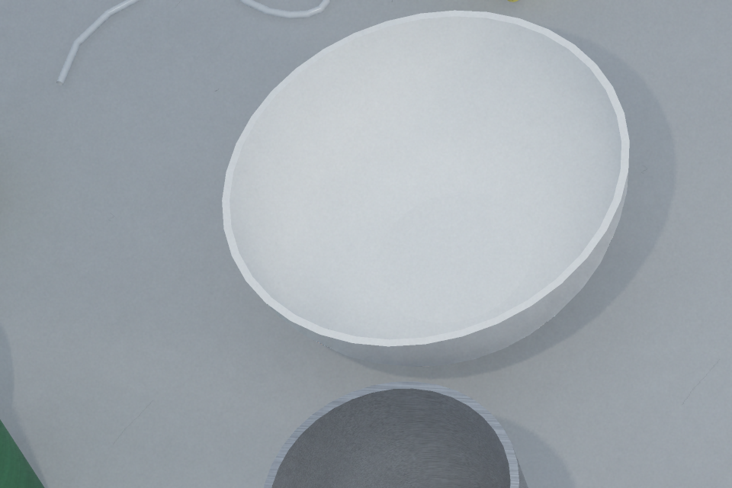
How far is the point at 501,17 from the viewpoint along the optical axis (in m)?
1.07

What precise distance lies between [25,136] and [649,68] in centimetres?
27.1

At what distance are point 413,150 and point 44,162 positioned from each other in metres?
0.17

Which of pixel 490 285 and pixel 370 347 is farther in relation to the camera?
pixel 490 285

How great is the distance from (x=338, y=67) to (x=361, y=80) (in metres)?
0.01

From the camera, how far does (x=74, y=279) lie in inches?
44.07

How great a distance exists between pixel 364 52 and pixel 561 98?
8.1 centimetres

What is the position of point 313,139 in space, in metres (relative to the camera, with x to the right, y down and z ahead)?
(-0.021, -0.042, 1.088)

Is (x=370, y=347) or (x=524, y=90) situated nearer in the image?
(x=370, y=347)

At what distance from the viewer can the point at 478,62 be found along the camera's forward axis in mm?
1084

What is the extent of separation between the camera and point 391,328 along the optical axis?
105.9 cm

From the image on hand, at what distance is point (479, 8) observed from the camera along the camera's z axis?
1153 millimetres

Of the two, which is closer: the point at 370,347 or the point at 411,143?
the point at 370,347

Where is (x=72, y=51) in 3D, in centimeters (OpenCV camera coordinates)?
(-12.9, -8.4, 119.1)

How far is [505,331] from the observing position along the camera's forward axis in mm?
990

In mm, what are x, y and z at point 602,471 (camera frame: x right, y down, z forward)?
(88, 84, 1006)

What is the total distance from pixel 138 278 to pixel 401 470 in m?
0.17

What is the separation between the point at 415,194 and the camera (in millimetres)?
1096

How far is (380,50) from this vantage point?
108.4cm

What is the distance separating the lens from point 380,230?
1090 millimetres

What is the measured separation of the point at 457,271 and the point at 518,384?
2.30 inches
